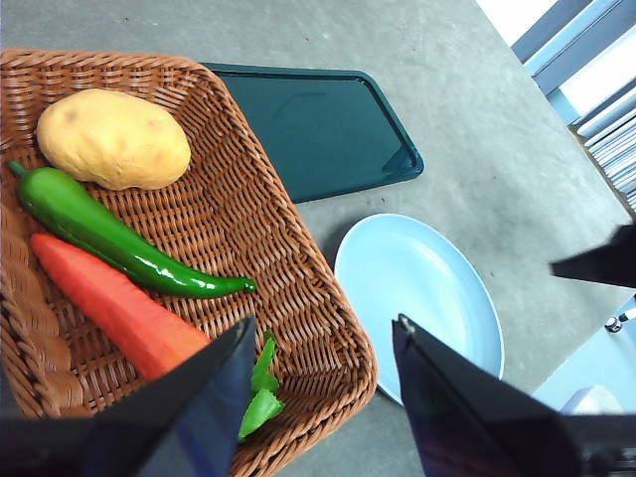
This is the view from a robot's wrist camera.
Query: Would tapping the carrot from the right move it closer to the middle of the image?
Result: No.
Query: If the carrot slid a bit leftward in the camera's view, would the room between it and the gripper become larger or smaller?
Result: Larger.
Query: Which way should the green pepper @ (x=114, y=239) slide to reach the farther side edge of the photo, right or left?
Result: Right.
